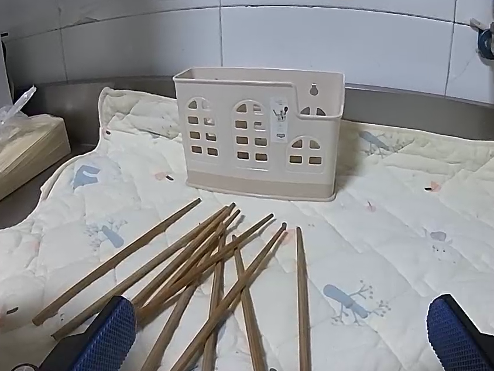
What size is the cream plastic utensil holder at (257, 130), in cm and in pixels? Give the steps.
Actual size ≈ 18.6 cm
Edge pixels: (181, 126), (338, 138)
Size in the image = √((338 - 181)² + (138 - 126)²) = 157 px
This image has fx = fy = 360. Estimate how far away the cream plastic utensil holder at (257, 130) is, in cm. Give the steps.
Distance = focal length × actual size / size in the image = 360 × 18.6 / 157 = 42.6 cm
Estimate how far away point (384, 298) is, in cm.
29.5
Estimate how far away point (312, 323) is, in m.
0.274
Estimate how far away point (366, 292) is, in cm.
30.2
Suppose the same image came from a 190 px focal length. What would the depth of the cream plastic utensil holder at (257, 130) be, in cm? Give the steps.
Distance = focal length × actual size / size in the image = 190 × 18.6 / 157 = 22.5 cm
